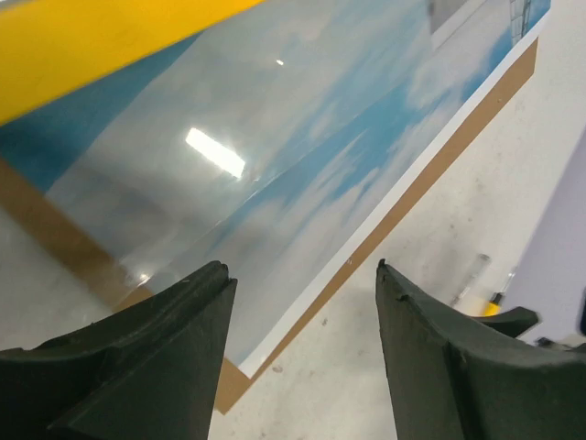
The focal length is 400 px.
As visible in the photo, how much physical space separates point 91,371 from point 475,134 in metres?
0.347

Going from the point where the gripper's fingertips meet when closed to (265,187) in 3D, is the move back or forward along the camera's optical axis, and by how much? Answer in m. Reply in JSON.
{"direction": "forward", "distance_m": 0.037}

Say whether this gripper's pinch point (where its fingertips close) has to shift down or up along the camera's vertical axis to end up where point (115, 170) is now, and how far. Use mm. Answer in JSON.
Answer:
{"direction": "up", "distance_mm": 35}

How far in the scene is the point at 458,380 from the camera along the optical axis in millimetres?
57

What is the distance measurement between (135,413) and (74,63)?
95 mm

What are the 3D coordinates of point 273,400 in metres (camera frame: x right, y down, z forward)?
(-0.013, 0.119, 0.261)

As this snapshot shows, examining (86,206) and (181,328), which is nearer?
(181,328)

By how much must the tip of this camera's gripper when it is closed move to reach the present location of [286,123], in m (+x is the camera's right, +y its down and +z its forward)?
(-0.006, -0.063, 0.032)

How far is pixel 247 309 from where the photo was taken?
207 millimetres

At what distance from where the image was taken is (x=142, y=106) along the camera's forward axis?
136 mm

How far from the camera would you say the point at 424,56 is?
23.9 cm

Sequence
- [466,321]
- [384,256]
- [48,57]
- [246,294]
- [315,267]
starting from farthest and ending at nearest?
[384,256], [315,267], [246,294], [48,57], [466,321]

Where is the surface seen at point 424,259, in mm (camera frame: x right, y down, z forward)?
(120, 36, 356)

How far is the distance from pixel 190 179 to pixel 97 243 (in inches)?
1.60

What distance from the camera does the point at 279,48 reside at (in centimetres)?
16.5

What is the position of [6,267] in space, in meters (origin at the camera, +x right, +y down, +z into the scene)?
(-0.088, 0.015, 0.125)

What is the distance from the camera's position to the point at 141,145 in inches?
5.52

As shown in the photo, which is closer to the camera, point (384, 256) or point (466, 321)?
point (466, 321)

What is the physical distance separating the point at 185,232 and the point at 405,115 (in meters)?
0.158

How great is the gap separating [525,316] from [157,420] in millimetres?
315

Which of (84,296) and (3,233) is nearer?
(3,233)

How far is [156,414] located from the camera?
8.1cm

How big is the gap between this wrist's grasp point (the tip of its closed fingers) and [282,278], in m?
0.071

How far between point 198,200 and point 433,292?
315 millimetres

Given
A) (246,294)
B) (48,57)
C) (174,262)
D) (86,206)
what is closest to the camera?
(48,57)

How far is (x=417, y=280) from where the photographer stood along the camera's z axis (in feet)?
1.185

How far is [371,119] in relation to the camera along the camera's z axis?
0.225m
